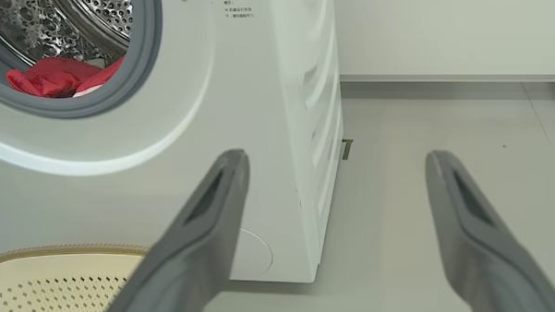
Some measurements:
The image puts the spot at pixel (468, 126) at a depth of 99.4 centimetres.
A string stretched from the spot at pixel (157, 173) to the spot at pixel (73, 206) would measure 14.8 centimetres.
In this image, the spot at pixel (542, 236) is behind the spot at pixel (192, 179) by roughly 12.2 centimetres.
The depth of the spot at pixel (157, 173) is 57.5 centimetres.
